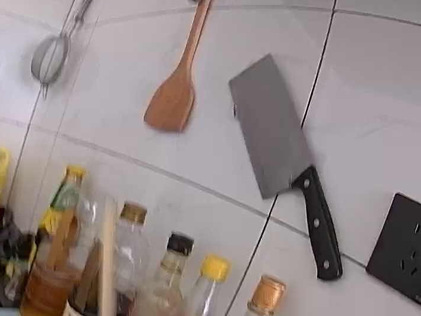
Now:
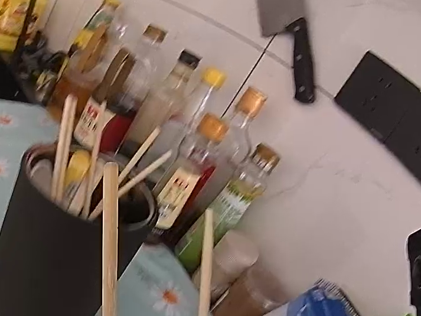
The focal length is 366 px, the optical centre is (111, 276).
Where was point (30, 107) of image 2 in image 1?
[0, 314]
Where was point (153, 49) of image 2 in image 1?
[134, 234]
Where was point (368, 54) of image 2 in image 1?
[397, 197]
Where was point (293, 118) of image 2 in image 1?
[320, 303]
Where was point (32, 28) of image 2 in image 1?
out of view
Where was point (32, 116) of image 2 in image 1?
out of view
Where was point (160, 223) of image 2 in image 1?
out of view
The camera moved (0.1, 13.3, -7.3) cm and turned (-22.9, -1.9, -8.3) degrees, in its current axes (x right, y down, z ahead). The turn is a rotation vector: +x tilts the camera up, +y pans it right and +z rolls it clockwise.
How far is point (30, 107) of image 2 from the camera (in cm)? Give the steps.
Match in image 1: (0, 314)
Lens distortion: too large to triangulate
Depth by eye ≈ 68.0 cm
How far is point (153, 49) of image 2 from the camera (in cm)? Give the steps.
Match in image 1: (134, 234)
Lens distortion: too large to triangulate
Depth by eye ≈ 52.0 cm
